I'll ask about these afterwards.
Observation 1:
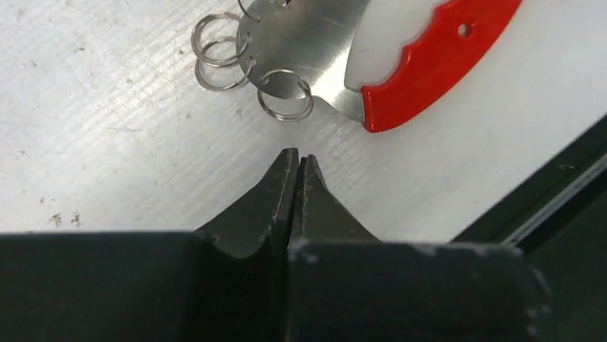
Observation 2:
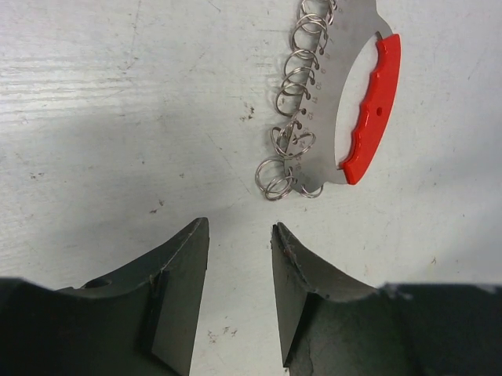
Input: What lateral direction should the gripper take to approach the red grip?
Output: Right
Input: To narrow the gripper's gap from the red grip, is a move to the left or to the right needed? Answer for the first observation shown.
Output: Right
